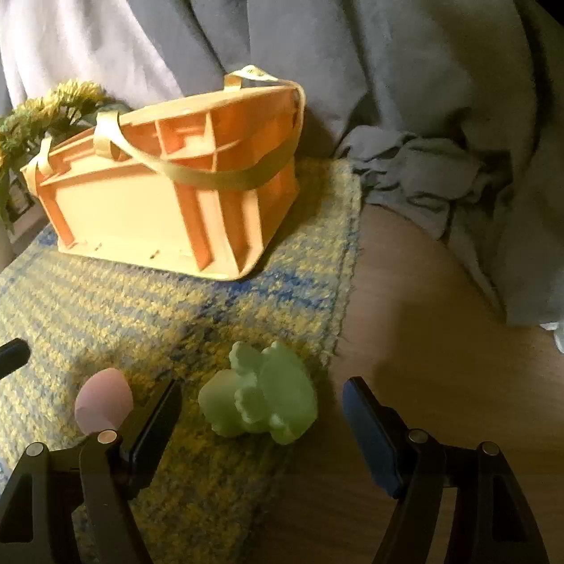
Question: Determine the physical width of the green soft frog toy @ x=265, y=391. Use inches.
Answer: 2.3 in

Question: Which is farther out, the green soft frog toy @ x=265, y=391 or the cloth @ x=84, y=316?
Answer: The cloth

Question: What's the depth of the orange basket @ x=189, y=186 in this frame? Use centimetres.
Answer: 17.0 cm

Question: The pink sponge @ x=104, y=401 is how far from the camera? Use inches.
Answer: 5.0 in

